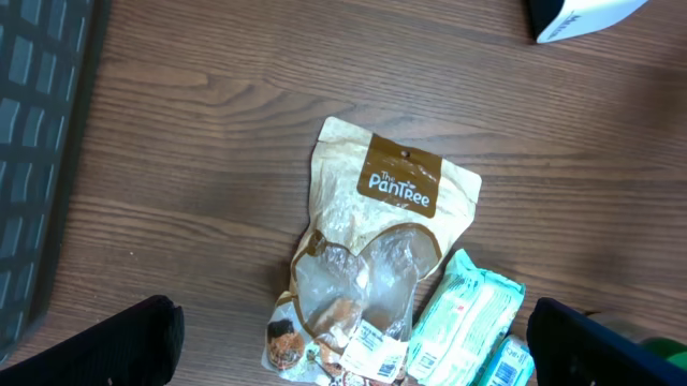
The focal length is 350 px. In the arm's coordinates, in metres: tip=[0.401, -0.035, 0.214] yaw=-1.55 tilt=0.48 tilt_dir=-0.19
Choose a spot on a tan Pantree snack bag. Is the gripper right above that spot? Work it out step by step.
Tan Pantree snack bag: at (394, 196)
Going straight down, the gripper lands at: (319, 237)
Error right in the image ≈ 0.061 m
Error up in the image ≈ 0.033 m
Image right, in the arm's axes = (cos(yaw), sin(yaw)) = (cos(-1.55), sin(-1.55)) = (0.021, -1.000)
Image up, in the arm's axes = (-sin(yaw), cos(yaw)) = (1.000, 0.021)
Move = error right × image right + error up × image up = 0.061 × (0.021, -1.000) + 0.033 × (1.000, 0.021) = (0.034, -0.060) m
Target = tip + move = (0.401, -0.035) + (0.034, -0.060) = (0.435, -0.095) m
Length of the move = √(0.034² + (-0.060)²) = 0.069 m
Lined up (within 0.02 m)? 0.069 ≥ 0.02, so no
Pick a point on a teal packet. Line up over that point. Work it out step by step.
Teal packet: at (468, 315)
Going straight down, the gripper lands at: (319, 237)
Error right in the image ≈ 0.130 m
Error up in the image ≈ -0.070 m
Image right, in the arm's axes = (cos(yaw), sin(yaw)) = (cos(-1.55), sin(-1.55)) = (0.021, -1.000)
Image up, in the arm's axes = (-sin(yaw), cos(yaw)) = (1.000, 0.021)
Move = error right × image right + error up × image up = 0.130 × (0.021, -1.000) + (-0.070) × (1.000, 0.021) = (-0.067, -0.131) m
Target = tip + move = (0.401, -0.035) + (-0.067, -0.131) = (0.334, -0.166) m
Length of the move = √((-0.067)² + (-0.131)²) = 0.147 m
Already lined up (within 0.02 m)? 0.147 ≥ 0.02, so no
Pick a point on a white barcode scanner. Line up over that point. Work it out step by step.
White barcode scanner: at (566, 19)
Going straight down, the gripper lands at: (319, 237)
Error right in the image ≈ 0.205 m
Error up in the image ≈ 0.184 m
Image right, in the arm's axes = (cos(yaw), sin(yaw)) = (cos(-1.55), sin(-1.55)) = (0.021, -1.000)
Image up, in the arm's axes = (-sin(yaw), cos(yaw)) = (1.000, 0.021)
Move = error right × image right + error up × image up = 0.205 × (0.021, -1.000) + 0.184 × (1.000, 0.021) = (0.188, -0.201) m
Target = tip + move = (0.401, -0.035) + (0.188, -0.201) = (0.589, -0.236) m
Length of the move = √(0.188² + (-0.201)²) = 0.275 m
Already lined up (within 0.02 m)? 0.275 ≥ 0.02, so no
